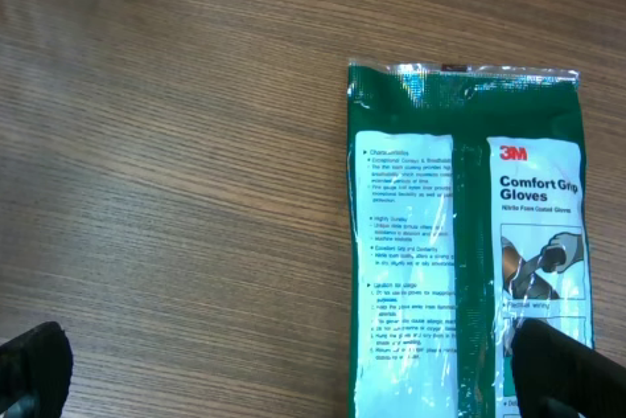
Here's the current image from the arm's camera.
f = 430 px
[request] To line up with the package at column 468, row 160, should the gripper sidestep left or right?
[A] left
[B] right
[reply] B
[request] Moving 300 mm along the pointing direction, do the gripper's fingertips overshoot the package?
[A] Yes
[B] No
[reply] A
